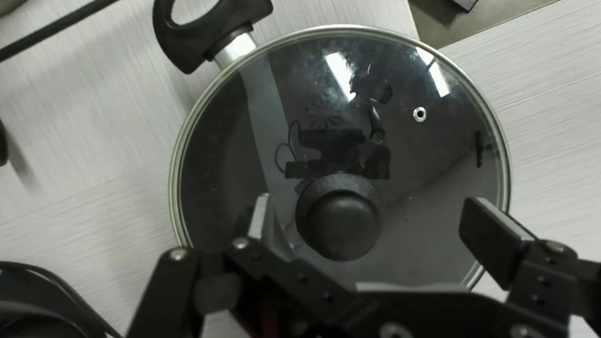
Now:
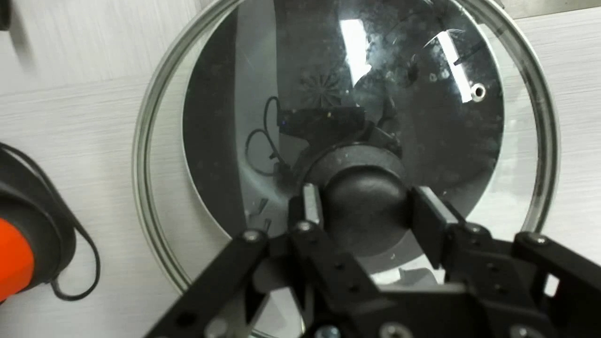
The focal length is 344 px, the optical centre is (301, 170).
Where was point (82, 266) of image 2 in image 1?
out of view
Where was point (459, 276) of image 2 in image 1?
on the gripper
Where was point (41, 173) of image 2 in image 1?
[64, 284]
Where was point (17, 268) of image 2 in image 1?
out of view
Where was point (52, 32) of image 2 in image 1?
[47, 151]
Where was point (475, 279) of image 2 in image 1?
on the gripper
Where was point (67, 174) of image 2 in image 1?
[88, 279]
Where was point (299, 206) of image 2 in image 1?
moved
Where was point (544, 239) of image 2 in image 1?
on the gripper
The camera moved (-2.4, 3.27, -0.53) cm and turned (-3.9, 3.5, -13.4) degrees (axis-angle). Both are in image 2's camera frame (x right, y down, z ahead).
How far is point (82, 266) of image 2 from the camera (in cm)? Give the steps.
Same point in image 1: out of view, so can't triangulate
Depth by eye ≈ 43.1 cm
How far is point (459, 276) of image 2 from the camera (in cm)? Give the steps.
Same point in image 1: it moves with the camera, so can't triangulate
Depth by eye ≈ 10.8 cm
